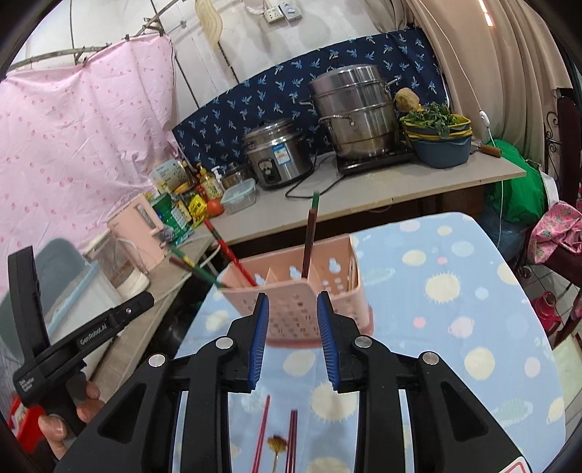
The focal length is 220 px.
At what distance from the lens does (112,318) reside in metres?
0.122

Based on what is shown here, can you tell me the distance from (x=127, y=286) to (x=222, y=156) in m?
0.883

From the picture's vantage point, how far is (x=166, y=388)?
55mm

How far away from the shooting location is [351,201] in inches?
23.49

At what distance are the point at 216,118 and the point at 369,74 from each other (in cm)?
81.9

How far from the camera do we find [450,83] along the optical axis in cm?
60.7

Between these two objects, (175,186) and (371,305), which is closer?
(371,305)

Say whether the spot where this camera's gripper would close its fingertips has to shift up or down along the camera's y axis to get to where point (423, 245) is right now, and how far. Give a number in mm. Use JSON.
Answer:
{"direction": "up", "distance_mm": 35}

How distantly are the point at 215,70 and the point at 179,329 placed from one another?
1287 mm

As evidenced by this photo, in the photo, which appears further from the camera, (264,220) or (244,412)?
(264,220)

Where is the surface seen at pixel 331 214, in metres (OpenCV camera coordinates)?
(0.104, -0.080, 0.591)

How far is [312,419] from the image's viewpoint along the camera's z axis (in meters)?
0.229

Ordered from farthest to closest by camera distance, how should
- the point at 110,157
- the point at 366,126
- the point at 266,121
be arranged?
the point at 266,121 > the point at 110,157 > the point at 366,126

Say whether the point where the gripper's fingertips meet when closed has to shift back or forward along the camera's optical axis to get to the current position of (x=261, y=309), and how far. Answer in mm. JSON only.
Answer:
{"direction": "back", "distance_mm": 26}

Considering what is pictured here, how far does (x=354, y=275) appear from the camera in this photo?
0.933ft

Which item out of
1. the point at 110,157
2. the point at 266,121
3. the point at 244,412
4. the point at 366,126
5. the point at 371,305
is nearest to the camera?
the point at 244,412

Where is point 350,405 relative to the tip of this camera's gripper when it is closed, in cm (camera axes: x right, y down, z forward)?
(7.3, 16.9, 9.8)

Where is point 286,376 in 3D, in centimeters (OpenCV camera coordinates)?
(-1.0, 19.9, 30.1)

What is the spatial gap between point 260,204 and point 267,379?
2.170 ft

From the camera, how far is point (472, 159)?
54.2 cm

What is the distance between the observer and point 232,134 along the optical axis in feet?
3.519

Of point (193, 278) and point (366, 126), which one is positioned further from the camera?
point (193, 278)

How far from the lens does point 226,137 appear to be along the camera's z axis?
1.086 metres

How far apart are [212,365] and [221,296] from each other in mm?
507

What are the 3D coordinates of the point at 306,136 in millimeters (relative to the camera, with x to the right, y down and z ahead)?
(67, -539, 1032)

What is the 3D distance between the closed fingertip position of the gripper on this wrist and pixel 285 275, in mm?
205

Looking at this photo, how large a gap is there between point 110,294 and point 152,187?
75.7 centimetres
